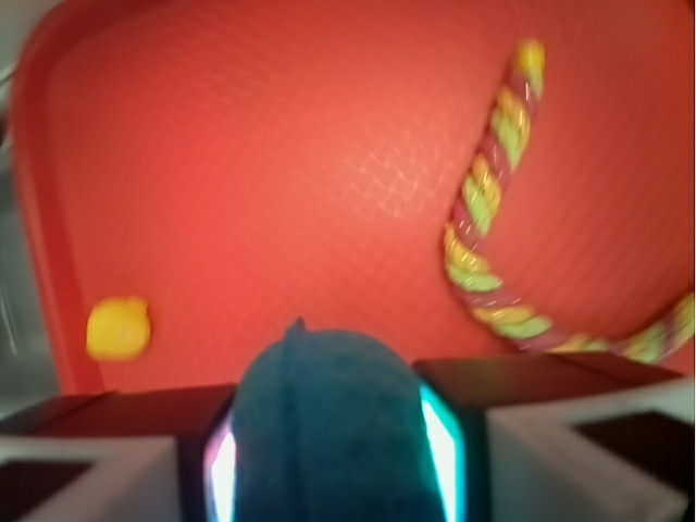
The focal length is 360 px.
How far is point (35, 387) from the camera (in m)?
0.211
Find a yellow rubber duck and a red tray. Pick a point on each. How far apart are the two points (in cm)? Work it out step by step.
Yellow rubber duck: pixel (116, 323), depth ~ 18.1 cm
Red tray: pixel (247, 165), depth ~ 17.7 cm
Difference in the image plane ~ 10.5 cm
Depth difference = 18.1 - 17.7 = 0.4 cm
Distance = sqrt(difference in the image plane**2 + depth difference**2) = sqrt(10.5**2 + 0.4**2) = 10.5 cm
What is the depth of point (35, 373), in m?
0.210
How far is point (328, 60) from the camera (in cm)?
16.6
